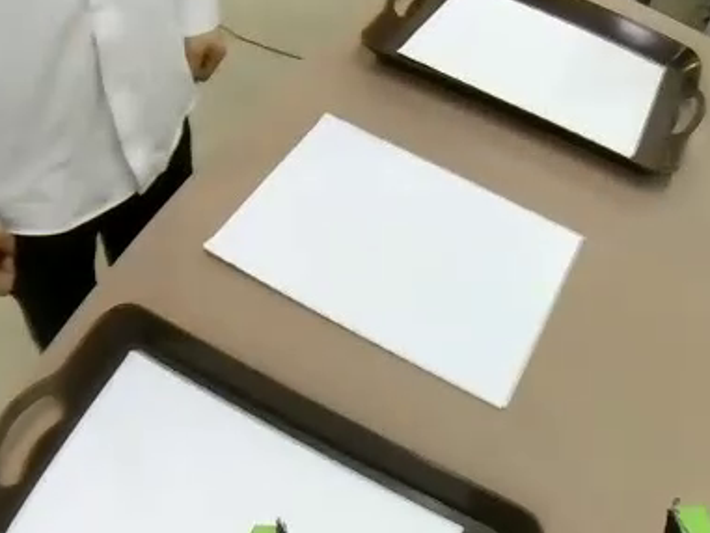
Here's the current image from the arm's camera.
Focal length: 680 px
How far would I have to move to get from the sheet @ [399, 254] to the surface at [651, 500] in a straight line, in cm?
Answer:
31.1 cm
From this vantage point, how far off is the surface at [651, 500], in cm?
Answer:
49.5 cm
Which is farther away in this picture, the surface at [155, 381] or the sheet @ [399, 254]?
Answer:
the sheet @ [399, 254]
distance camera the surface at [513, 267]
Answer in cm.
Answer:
61.9 cm
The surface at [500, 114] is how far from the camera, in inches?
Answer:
29.1 in
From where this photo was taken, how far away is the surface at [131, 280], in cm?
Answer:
58.0 cm
